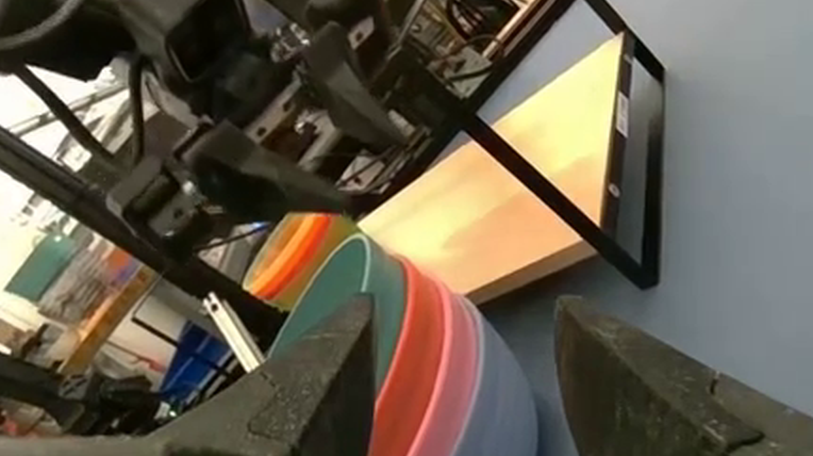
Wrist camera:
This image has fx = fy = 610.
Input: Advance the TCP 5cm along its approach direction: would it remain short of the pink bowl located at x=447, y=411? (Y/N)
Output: Y
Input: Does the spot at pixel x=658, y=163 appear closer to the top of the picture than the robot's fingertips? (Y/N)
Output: Y
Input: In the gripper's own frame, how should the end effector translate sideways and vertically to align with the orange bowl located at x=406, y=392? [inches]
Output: left: 0.5in; down: 3.6in
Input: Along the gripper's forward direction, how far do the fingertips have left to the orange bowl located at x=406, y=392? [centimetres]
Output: 10.3cm
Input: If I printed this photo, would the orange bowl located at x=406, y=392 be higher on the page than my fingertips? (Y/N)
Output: N
